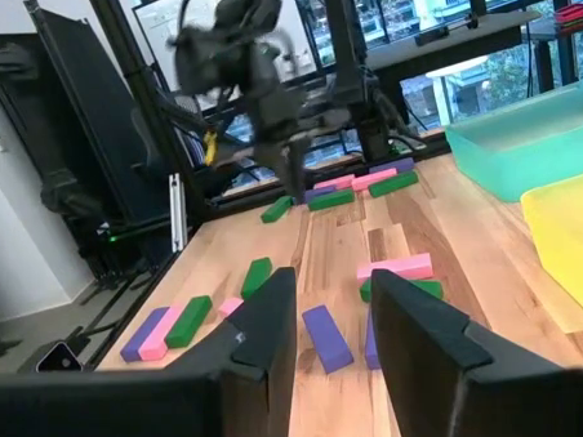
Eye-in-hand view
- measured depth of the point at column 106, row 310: 280 centimeters
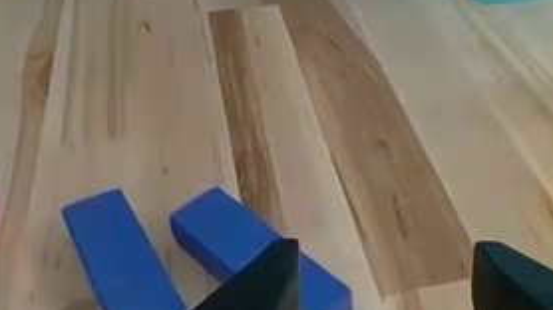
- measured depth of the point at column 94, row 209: 26 centimeters
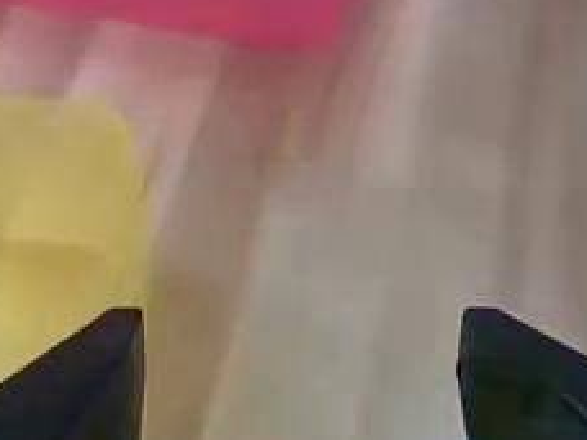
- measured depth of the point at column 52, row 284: 28 centimeters
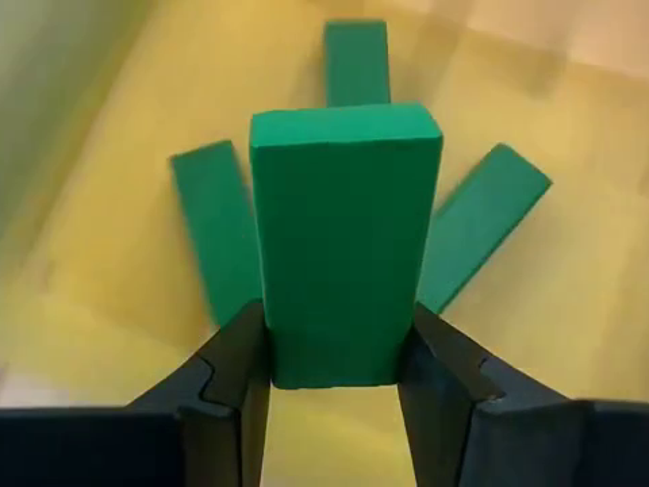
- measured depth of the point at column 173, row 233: 16 centimeters
